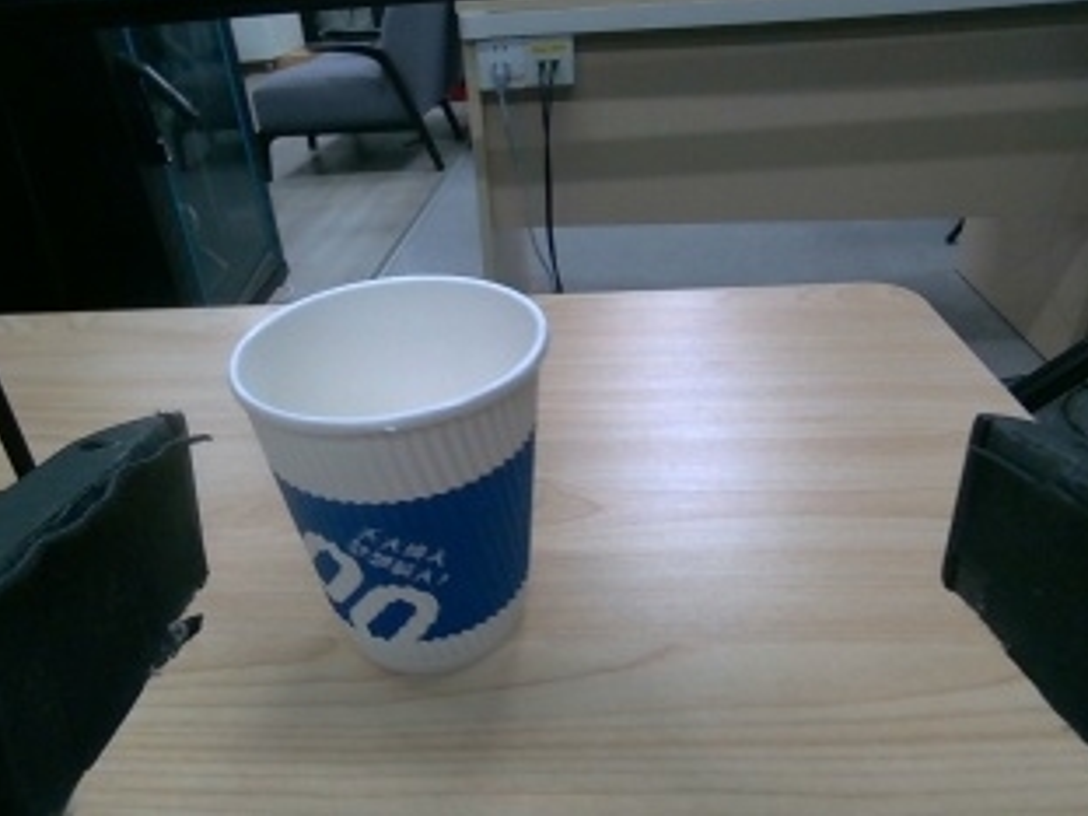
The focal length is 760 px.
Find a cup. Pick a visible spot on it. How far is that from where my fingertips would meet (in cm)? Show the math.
Where the fingertips would meet: pixel (569, 439), depth ~ 11.2 cm
Cup: pixel (393, 464), depth ~ 16.3 cm
Ahead = object depth - fingertip depth = 16.3 - 11.2 = 5.1 cm
Right of the fingertips ~ -3.3 cm
Down from the fingertips ~ 0.8 cm
Straight-line distance = sqrt(ahead**2 + right**2 + down**2) = sqrt(5.1**2 + (-3.3)**2 + 0.8**2) = 6.1 cm
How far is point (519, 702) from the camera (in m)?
0.203
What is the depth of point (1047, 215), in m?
1.422
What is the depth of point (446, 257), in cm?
235.0
